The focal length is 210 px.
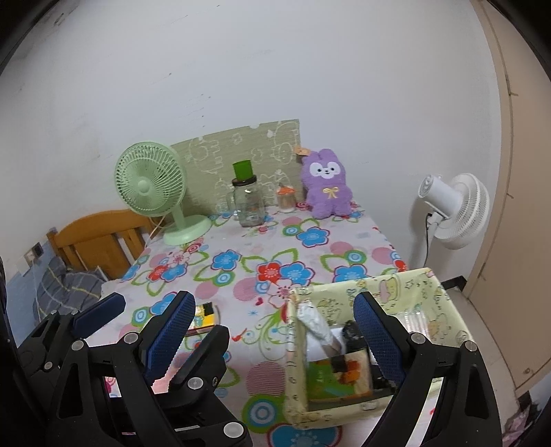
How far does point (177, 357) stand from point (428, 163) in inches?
38.48

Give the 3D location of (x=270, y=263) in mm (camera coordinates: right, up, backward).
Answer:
(-8, -61, -459)

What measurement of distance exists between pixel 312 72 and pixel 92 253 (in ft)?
4.16

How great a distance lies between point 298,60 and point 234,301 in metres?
0.69

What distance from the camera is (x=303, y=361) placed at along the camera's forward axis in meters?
0.21

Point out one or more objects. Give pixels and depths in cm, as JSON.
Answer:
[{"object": "box", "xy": [444, 302], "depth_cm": 18.2}]

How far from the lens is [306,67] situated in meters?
0.50

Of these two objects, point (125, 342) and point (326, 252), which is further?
point (326, 252)

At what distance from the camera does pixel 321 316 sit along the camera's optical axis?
8.97 inches

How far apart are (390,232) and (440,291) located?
670mm

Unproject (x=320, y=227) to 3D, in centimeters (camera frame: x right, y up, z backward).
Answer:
(12.4, 2.3, -55.9)

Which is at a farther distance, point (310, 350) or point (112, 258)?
point (112, 258)

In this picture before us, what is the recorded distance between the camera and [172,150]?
0.45 meters

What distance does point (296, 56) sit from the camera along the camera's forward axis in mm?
481

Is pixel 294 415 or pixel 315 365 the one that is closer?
pixel 294 415

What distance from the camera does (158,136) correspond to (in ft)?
1.98

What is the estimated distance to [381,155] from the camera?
64.2cm

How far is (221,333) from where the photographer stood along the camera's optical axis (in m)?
0.11
